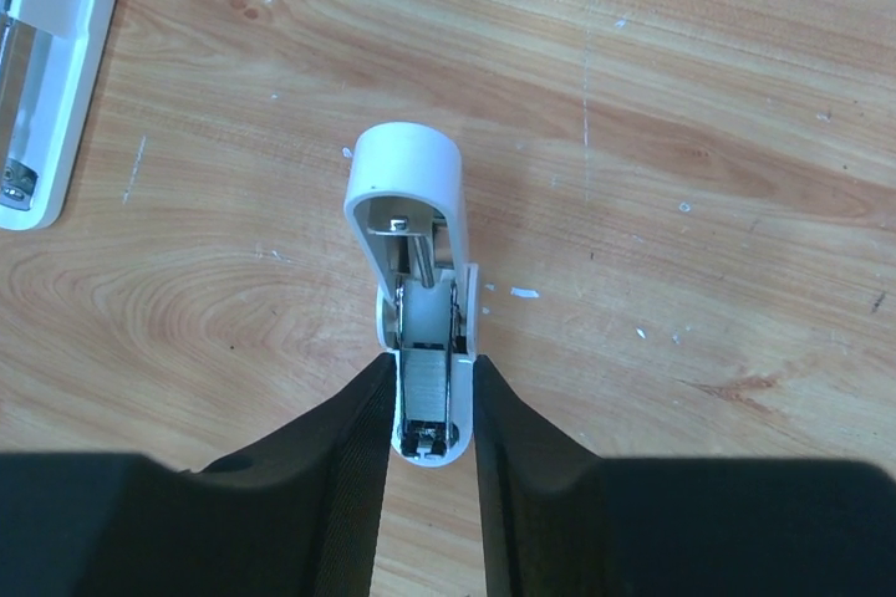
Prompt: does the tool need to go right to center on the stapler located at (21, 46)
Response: No.

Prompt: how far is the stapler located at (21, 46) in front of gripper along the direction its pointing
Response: Approximately 0.066 m.

